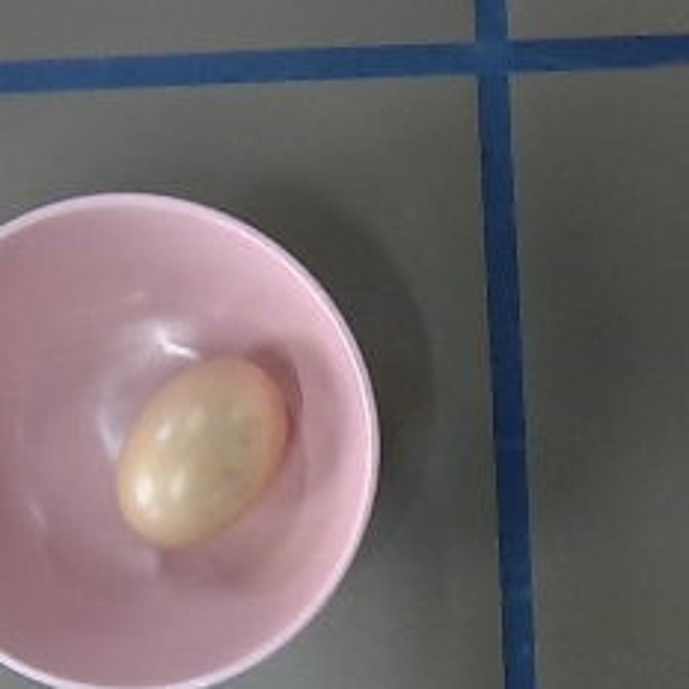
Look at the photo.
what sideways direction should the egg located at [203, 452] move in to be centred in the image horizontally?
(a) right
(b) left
a
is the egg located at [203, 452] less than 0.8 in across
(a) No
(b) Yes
a
